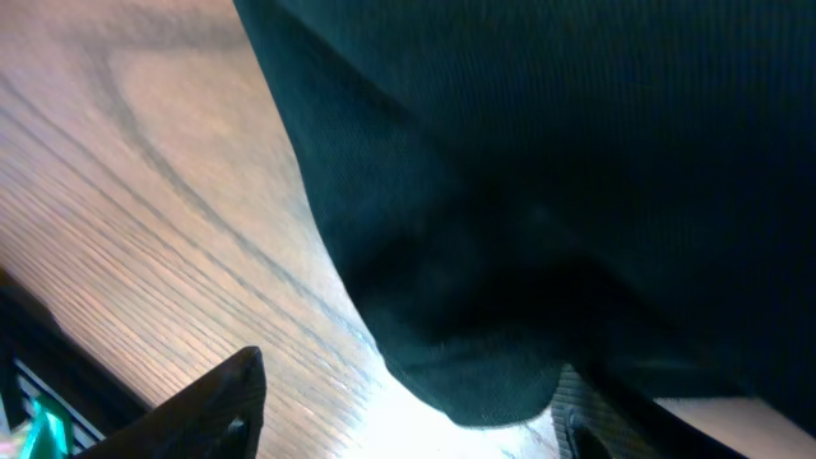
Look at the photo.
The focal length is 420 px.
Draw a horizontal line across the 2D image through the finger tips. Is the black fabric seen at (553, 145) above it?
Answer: Yes.
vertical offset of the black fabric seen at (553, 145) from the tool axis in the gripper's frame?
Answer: You'd move 5.2 centimeters up.
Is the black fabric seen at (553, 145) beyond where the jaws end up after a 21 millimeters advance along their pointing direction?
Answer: no
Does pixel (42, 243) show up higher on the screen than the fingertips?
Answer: Yes.
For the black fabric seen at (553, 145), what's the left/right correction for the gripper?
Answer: About 3.0 centimeters to the right, I think.
